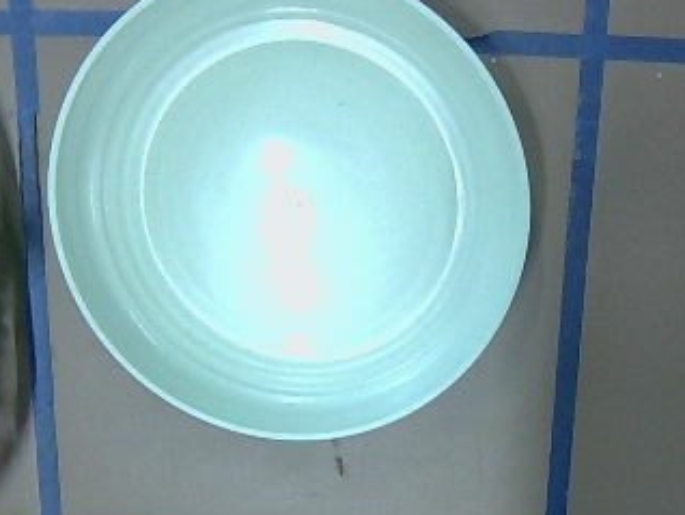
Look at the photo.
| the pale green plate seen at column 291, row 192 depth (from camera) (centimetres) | 42.7 |
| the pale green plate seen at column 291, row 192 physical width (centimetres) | 19.7 |
